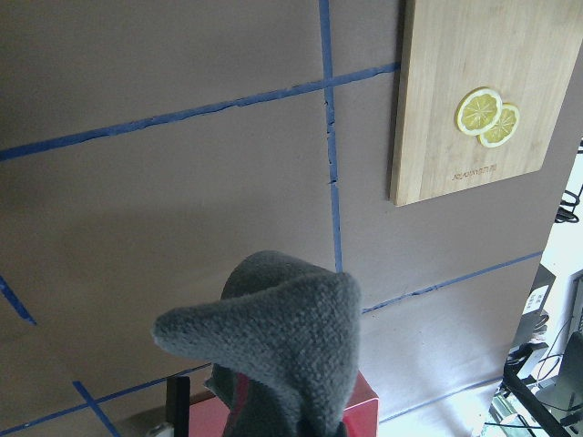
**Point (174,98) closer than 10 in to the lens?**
no

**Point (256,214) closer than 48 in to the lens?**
yes

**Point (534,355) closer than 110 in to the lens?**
yes

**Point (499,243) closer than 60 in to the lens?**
yes

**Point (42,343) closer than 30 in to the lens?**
yes

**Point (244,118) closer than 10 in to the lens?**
no

